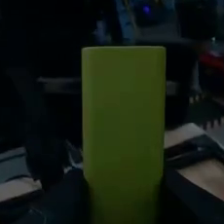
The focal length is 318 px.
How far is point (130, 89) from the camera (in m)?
0.093
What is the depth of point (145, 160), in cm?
9.6
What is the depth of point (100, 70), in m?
0.093
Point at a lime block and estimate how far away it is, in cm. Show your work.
Location: (124, 146)
Endpoints: (83, 167), (163, 167)
Size in the image = 163 − 83 = 80 px
Real size ≈ 2.4 cm
Distance = focal length × real size / size in the image = 318 × 2.4 / 80 = 9.5 cm
